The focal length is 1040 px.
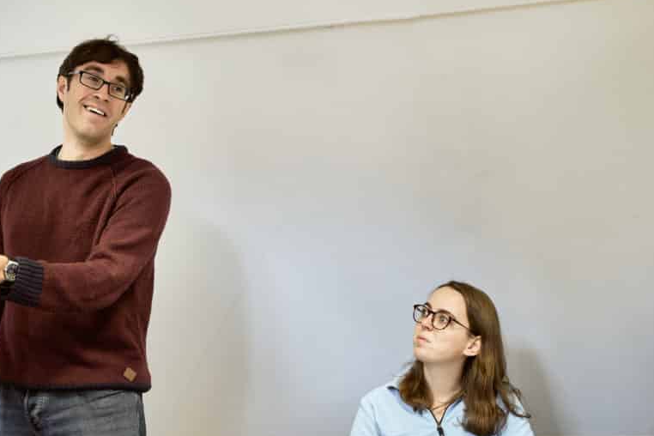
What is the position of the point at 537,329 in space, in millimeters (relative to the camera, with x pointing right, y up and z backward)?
(692, -365, -3423)

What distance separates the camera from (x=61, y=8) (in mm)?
3697

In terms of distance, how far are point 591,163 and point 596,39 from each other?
1.27 feet

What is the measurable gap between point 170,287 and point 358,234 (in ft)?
2.34

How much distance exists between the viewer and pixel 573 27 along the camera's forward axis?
3.27m

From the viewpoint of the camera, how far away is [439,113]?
11.1ft

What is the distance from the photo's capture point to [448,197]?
3436 millimetres

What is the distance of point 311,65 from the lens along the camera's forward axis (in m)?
3.45

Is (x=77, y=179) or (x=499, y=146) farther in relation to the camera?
(x=499, y=146)

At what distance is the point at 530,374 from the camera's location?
345 cm

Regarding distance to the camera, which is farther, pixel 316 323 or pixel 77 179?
pixel 316 323

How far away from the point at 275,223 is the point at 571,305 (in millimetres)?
1022

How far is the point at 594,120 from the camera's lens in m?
3.27

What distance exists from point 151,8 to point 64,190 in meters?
1.30

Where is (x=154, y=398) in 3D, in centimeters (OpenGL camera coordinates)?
(-62, -65, -374)

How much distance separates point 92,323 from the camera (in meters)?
2.33

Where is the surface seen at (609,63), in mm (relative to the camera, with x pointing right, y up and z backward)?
(874, 476, -3253)

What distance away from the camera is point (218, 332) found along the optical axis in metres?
3.65

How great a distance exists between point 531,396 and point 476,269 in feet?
1.53

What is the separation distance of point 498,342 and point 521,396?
12.5 inches
